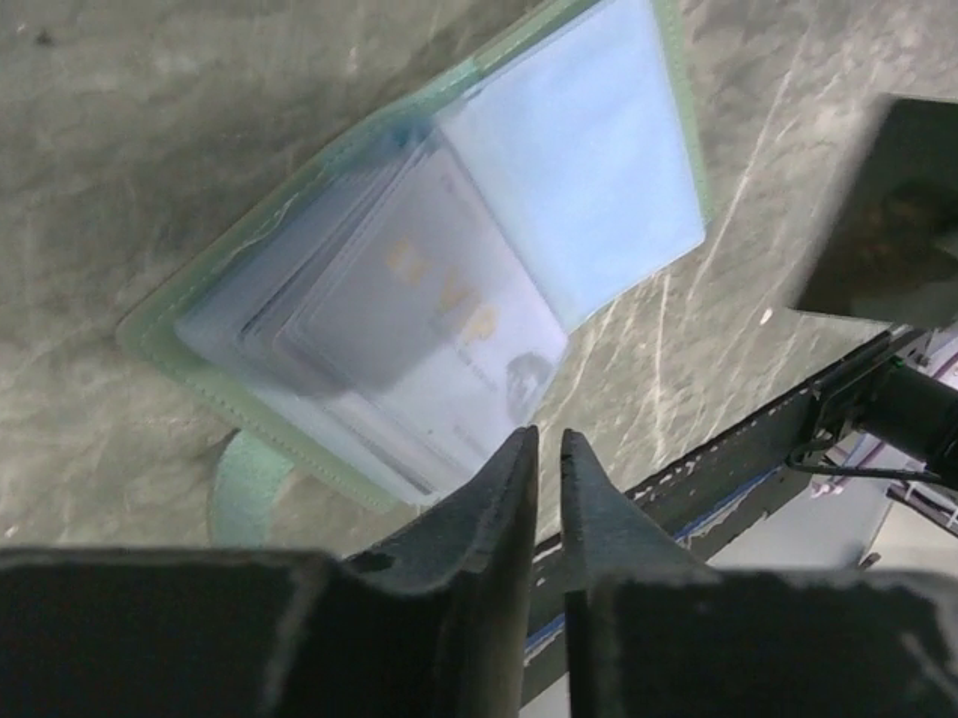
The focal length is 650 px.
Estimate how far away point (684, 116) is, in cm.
23.0
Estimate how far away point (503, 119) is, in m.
0.162
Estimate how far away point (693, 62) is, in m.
0.220
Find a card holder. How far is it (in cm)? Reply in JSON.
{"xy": [366, 322], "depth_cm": 14.9}
